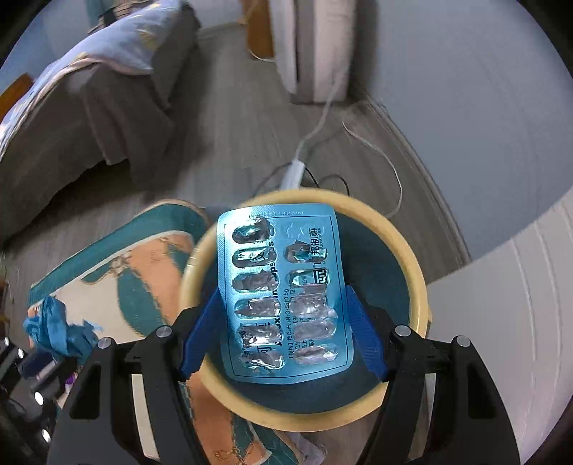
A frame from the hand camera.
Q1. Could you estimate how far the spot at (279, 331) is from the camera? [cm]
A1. 10.2 centimeters

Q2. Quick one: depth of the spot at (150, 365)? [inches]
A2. 2.1 inches

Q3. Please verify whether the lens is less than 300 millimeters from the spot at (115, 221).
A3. nope

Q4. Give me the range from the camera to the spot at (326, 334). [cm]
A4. 10.2 centimeters

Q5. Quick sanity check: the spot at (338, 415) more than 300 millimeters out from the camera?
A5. nope

